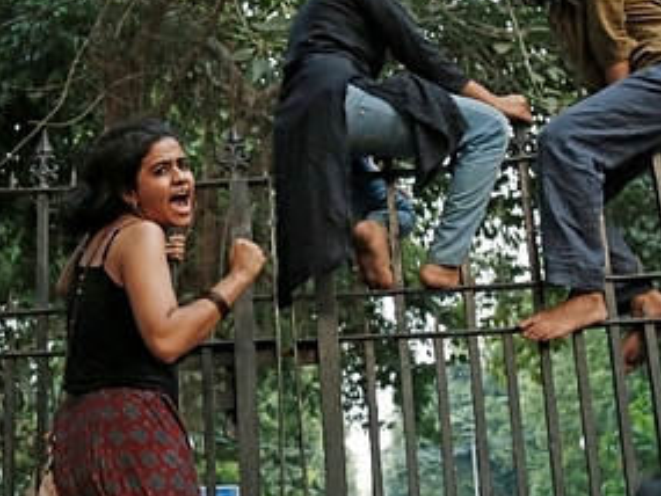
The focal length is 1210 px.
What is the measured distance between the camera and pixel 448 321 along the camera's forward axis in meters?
9.87

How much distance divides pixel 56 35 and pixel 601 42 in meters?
5.97

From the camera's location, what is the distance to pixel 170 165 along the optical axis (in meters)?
3.73

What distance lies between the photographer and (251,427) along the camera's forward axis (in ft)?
13.1

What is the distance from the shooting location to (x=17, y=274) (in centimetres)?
1104

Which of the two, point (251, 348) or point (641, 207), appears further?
point (641, 207)

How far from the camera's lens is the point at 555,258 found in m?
4.12

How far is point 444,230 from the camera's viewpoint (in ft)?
13.7

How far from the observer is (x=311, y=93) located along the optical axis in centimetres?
406

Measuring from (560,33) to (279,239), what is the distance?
1528mm

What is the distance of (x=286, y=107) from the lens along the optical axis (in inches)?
162

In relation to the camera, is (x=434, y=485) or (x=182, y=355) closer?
(x=182, y=355)

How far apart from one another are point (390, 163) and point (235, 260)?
929mm

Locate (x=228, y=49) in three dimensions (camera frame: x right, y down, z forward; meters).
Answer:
(-0.73, -1.41, 8.60)

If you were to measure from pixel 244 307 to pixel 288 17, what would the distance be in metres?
2.59

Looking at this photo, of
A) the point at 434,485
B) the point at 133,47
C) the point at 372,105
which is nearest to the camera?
the point at 372,105

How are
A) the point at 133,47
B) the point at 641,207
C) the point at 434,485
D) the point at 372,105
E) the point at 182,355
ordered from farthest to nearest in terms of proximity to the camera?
the point at 434,485 > the point at 641,207 > the point at 133,47 > the point at 372,105 > the point at 182,355

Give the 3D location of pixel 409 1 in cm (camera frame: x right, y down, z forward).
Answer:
(49, -154, 764)

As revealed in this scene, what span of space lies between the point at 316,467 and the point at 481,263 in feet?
49.6

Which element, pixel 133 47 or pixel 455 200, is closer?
pixel 455 200

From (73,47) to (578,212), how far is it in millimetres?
6329

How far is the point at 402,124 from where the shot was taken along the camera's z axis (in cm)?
417

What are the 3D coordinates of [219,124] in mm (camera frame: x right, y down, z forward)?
(-822, -916, 8897)
